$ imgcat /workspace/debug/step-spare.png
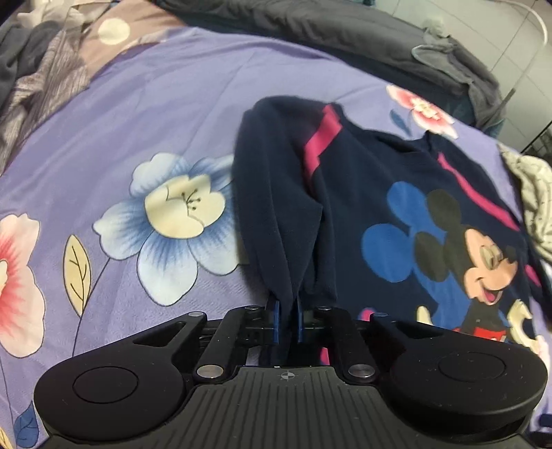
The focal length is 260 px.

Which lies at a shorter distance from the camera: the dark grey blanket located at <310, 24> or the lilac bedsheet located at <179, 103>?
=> The lilac bedsheet.
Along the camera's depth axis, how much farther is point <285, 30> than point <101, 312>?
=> 0.497 m.
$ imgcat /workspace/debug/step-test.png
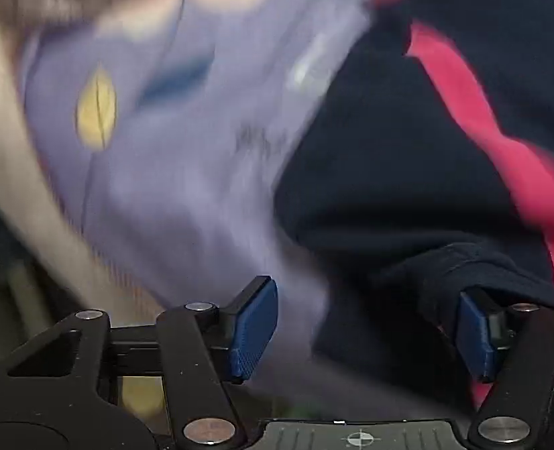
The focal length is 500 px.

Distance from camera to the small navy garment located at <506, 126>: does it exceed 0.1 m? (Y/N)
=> Y.
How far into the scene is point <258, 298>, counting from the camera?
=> 0.132 m.
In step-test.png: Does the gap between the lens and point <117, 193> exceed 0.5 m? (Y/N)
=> N.
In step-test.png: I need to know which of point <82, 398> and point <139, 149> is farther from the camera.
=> Point <139, 149>.
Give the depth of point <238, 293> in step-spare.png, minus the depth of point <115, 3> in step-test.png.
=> -0.174 m.
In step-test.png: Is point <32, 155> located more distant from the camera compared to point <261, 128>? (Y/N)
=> Y.
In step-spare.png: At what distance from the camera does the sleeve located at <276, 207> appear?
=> 0.180 m.
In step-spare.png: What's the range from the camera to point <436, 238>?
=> 0.228 m.
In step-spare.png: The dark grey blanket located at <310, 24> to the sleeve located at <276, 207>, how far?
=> 0.758 m.
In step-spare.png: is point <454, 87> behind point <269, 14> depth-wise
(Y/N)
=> N.
